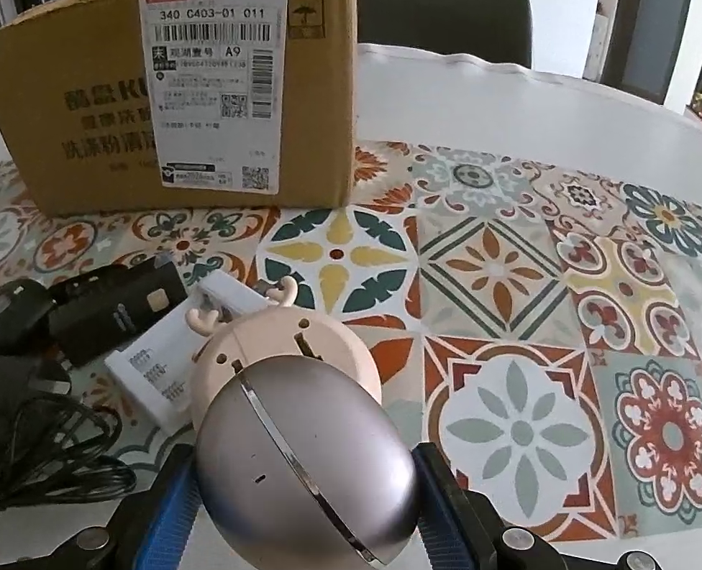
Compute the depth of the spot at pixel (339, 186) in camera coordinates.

In camera coordinates, the spot at pixel (339, 186) has a depth of 26.4 centimetres.

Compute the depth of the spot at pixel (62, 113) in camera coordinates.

In camera coordinates, the spot at pixel (62, 113) has a depth of 21.7 centimetres.

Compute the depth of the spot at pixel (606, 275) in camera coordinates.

In camera coordinates, the spot at pixel (606, 275) has a depth of 25.4 centimetres.

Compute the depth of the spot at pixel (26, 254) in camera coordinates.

In camera coordinates, the spot at pixel (26, 254) has a depth of 25.5 centimetres.

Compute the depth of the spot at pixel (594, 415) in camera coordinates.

In camera coordinates, the spot at pixel (594, 415) has a depth of 18.5 centimetres.

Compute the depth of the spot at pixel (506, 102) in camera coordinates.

In camera coordinates, the spot at pixel (506, 102) has a depth of 44.5 centimetres.

